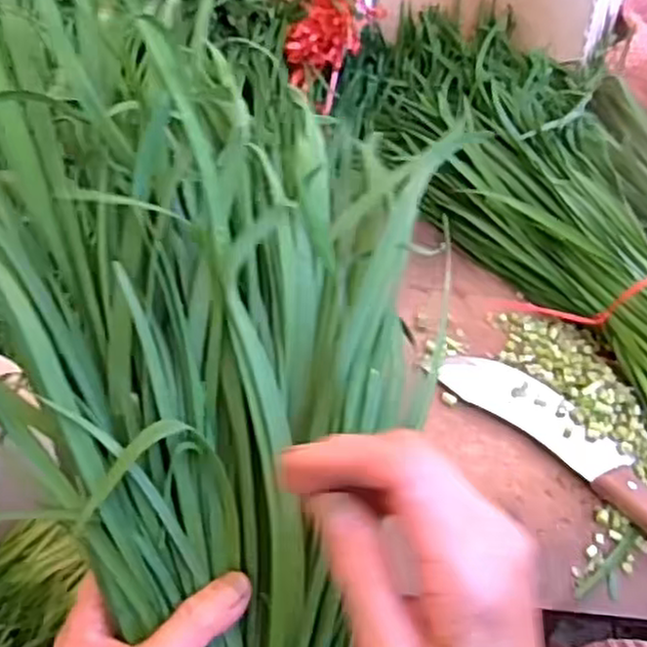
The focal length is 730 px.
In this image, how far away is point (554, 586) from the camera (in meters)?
0.516

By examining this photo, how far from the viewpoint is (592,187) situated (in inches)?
27.90

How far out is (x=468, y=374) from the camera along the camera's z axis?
0.641 metres

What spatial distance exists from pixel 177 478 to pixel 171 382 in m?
0.044

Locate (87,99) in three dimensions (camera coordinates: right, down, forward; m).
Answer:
(-0.103, -0.097, 0.334)

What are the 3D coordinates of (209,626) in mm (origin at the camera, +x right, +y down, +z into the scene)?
(-50, 136, 315)

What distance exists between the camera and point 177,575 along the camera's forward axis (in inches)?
12.79

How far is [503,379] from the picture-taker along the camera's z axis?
0.631m

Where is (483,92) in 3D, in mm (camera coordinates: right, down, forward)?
(181, -254, 833)

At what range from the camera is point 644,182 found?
0.722 m

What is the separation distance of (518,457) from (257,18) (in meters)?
0.587

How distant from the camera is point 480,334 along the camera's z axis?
0.676m

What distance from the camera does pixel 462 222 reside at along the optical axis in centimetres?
75.8

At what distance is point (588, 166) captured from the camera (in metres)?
0.753
